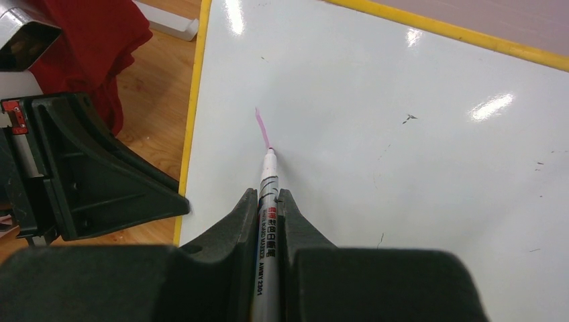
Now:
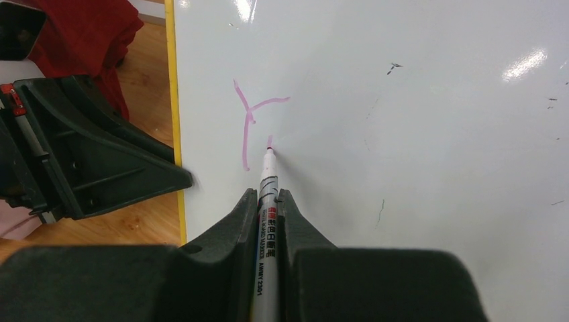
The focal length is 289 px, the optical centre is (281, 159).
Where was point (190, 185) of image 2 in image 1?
moved
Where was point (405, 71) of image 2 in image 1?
[419, 123]
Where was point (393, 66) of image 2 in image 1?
[409, 117]
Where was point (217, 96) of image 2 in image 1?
[237, 121]
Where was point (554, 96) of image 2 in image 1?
[542, 161]
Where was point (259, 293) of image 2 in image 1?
on the gripper
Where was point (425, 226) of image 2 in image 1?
hidden
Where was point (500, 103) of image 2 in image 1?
[498, 161]
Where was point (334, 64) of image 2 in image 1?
[355, 107]
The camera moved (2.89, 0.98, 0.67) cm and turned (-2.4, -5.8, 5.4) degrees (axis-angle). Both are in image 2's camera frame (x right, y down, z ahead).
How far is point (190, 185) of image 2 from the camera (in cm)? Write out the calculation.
Same point in image 1: it moved, so can't triangulate
Depth ≈ 22.2 cm
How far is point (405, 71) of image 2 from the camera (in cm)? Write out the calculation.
Same point in image 1: (419, 123)
Lens distortion: small
Without the rotation = (419, 123) rotated by (2.4, 5.8, -5.4) degrees = (453, 93)
Disparity in x = 453 − 405 = 48 px
Pixels from centre = 453 − 281 = 172 px
Depth = (focal length × move right − pixels from centre × move ahead) ÷ disparity = (289 × 2.89 − 172 × 0.67) ÷ 48 = (835.21 − 115.24) ÷ 48 = 719.97 ÷ 48 = 15.0 cm
